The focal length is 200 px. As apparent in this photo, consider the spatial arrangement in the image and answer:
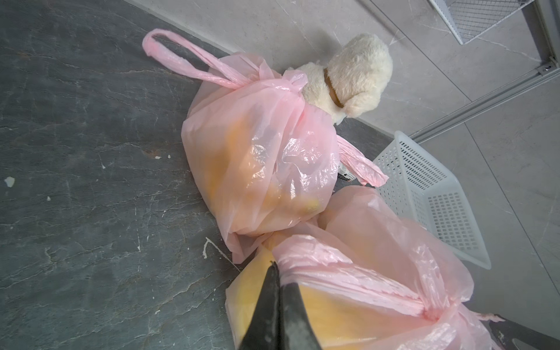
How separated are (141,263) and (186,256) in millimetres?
48

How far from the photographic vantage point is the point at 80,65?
272mm

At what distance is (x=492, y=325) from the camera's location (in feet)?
0.685

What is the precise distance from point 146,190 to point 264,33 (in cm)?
39.0

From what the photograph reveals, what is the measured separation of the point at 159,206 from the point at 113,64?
22.0 centimetres

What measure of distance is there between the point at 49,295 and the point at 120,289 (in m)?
0.053

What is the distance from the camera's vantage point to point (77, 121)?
0.246 metres

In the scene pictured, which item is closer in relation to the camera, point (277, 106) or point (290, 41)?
point (277, 106)

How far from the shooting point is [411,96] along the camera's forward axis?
62.7 centimetres

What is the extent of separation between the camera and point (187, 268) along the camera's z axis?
24.8 cm

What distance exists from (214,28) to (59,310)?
0.480 meters

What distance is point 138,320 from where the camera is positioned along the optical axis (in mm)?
207

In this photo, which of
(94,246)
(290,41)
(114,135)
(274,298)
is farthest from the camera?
(290,41)

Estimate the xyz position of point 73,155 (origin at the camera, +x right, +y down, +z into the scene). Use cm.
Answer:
(-24.5, -1.3, 23.1)

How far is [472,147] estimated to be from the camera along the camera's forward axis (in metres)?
0.671

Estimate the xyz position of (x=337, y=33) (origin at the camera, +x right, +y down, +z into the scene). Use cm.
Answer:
(13.3, -28.8, 45.0)

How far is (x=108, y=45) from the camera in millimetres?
304

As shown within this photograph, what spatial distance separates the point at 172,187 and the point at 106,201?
71mm

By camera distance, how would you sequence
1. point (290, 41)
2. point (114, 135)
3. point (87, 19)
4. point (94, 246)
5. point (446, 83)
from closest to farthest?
point (94, 246), point (114, 135), point (87, 19), point (290, 41), point (446, 83)

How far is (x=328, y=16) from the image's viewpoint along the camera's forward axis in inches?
16.57

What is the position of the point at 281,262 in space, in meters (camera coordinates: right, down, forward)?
(0.001, 0.041, 0.089)

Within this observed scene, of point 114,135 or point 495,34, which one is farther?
point 495,34

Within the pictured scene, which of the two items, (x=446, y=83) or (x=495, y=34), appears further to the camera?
(x=446, y=83)
